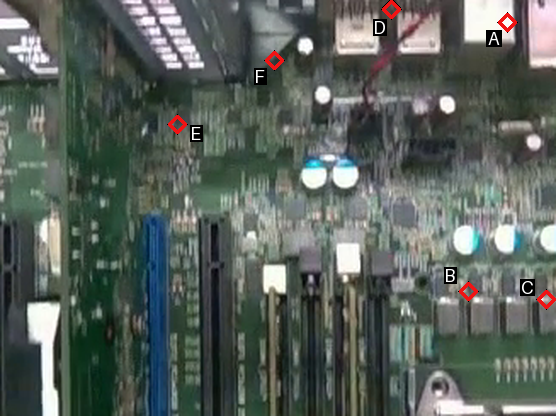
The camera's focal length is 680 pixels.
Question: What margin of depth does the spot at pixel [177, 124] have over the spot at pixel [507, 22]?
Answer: Estimated 31mm.

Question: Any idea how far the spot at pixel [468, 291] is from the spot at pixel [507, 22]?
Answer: 78mm or so.

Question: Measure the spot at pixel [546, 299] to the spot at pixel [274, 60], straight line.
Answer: approx 112mm

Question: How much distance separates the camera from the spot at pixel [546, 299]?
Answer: 197mm.

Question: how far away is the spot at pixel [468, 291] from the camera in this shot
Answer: That's 203mm.

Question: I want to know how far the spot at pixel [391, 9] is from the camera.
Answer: About 201mm.

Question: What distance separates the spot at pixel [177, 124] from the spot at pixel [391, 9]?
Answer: 73mm or so.

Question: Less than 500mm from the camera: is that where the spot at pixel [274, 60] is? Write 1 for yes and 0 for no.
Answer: 1

